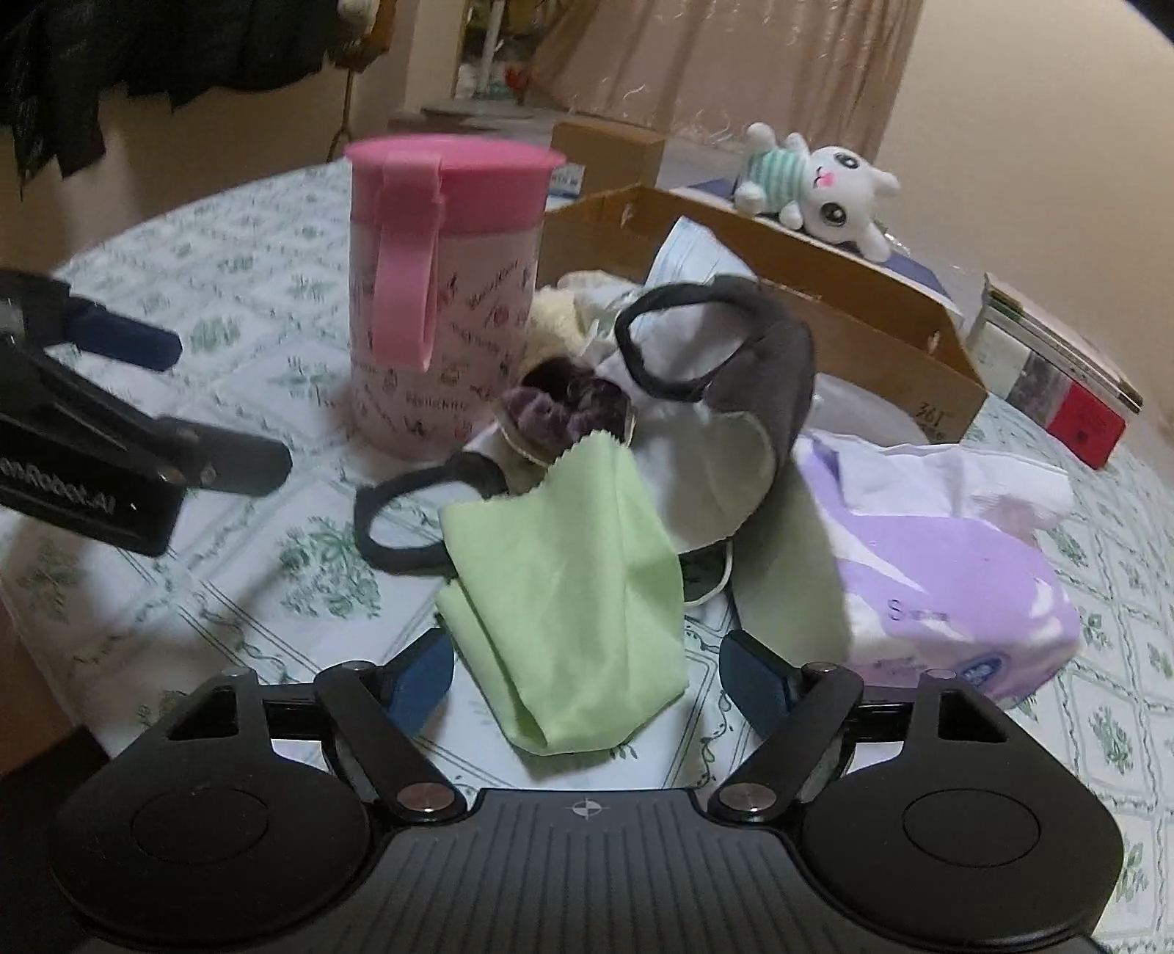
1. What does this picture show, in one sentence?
A robot gripper faces a cluttered table with a green cloth, a pink lidded pitcher, a purple tissue pack, cardboard boxes and a white plush toy on a patterned tablecloth.
2. I'm about to grab the crumpled light-green microfibre cloth at (x=569, y=588). How wide is it?
I'd say 7.8 cm.
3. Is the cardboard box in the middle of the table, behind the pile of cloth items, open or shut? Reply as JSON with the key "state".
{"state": "open"}
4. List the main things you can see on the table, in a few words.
Pink pitcher, green cloth, face masks, tissue pack, cardboard boxes, plush toy
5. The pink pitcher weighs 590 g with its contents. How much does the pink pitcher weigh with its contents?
It weighs 590 g with its contents.
6. I want to know how far the crumpled light-green microfibre cloth at (x=569, y=588) is from the camera.
Maybe 16.8 cm.
